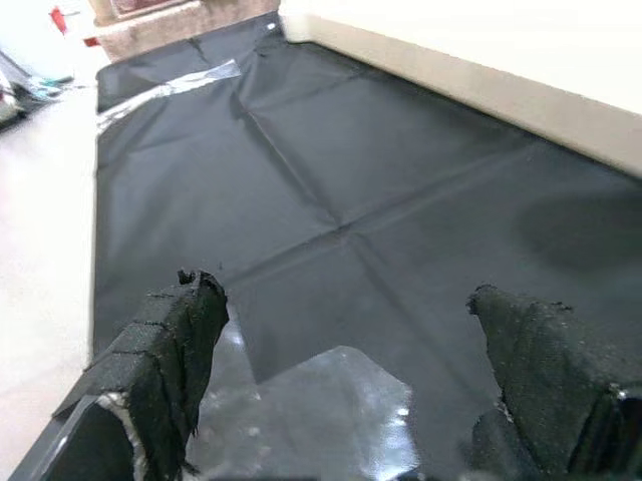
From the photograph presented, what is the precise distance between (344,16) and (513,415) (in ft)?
1.410

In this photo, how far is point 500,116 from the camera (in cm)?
28.6

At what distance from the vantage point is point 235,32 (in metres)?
0.594

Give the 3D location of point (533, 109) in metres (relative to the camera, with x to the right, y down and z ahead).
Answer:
(0.133, -0.083, 0.262)

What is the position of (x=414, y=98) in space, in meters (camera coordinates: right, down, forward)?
(0.072, -0.114, 0.333)

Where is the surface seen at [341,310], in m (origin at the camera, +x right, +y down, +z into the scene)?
(0.007, 0.032, 0.186)

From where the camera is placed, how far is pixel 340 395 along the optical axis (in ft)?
0.508

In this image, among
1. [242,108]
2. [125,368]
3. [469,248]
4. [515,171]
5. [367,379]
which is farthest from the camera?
[242,108]

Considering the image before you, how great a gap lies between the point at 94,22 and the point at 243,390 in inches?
37.37

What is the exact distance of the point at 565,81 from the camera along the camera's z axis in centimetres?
24.3

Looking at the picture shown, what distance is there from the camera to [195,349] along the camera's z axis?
82 millimetres

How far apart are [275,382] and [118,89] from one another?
459mm

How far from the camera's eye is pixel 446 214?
221mm

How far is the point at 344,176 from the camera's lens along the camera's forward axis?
266 mm

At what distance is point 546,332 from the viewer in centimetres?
7.4

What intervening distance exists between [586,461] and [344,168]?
8.88 inches

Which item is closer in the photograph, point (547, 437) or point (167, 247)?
point (547, 437)

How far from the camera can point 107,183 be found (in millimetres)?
317

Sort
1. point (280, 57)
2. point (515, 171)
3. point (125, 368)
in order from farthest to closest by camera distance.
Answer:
point (280, 57), point (515, 171), point (125, 368)

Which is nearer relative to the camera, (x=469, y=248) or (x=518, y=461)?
(x=518, y=461)

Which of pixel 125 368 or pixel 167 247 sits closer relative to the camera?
pixel 125 368

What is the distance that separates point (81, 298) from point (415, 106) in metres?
0.266

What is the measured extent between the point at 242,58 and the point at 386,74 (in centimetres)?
20.1
